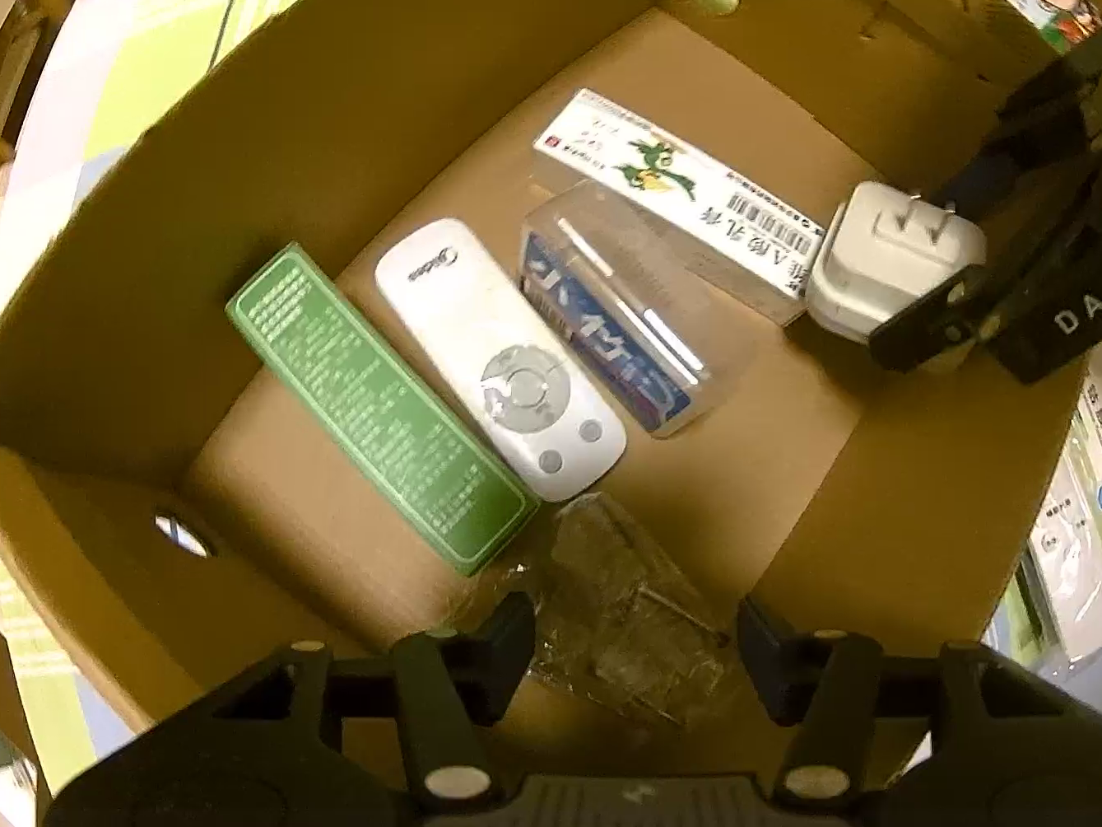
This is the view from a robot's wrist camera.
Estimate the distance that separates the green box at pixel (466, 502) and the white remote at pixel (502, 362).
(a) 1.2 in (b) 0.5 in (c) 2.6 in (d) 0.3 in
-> c
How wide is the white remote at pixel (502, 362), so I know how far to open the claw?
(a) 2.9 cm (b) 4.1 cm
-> b
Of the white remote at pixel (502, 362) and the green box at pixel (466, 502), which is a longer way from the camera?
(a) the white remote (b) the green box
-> a
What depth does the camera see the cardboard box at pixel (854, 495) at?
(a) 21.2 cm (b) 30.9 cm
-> a
